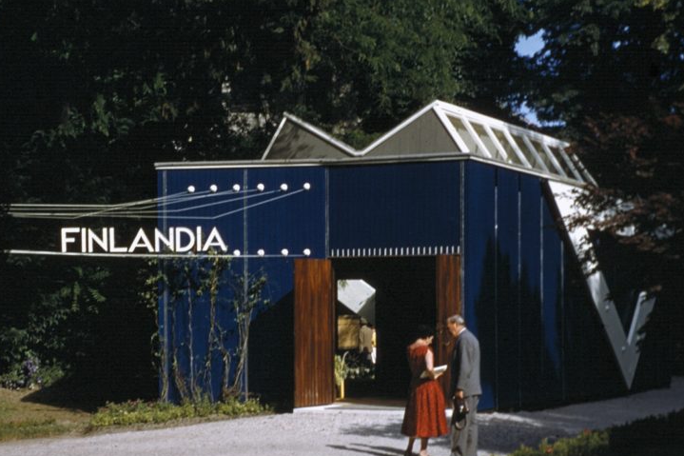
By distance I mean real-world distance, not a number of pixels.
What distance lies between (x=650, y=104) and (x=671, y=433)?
15.0 ft

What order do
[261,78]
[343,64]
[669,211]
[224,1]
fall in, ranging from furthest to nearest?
[343,64] > [261,78] > [224,1] > [669,211]

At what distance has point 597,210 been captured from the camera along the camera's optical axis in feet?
49.7

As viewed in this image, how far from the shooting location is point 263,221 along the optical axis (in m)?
22.4

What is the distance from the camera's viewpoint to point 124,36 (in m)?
11.3

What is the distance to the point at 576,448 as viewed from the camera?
14.7 meters

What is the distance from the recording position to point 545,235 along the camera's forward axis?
24157 mm

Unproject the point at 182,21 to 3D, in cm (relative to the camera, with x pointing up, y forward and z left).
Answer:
(199, 1218, 154)

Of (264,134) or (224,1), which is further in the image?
(264,134)

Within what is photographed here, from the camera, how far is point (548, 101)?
38909 millimetres

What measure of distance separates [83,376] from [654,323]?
16084 millimetres

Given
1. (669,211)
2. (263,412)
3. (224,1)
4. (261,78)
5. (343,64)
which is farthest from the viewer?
(343,64)

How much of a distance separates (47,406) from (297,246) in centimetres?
619

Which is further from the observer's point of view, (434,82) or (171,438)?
(434,82)

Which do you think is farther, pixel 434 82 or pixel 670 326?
pixel 434 82

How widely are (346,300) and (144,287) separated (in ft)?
49.8

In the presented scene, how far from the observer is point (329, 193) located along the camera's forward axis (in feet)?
73.0

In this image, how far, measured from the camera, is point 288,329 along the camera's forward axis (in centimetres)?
2218

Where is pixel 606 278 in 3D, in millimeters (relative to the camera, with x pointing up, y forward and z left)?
(-1015, 25500, -5312)

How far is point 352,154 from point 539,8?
16.9 metres

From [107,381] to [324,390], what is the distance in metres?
6.96

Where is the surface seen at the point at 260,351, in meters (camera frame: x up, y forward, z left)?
(-2.17, 22.08, 1.43)

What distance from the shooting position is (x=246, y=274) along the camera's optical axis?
22.2 m
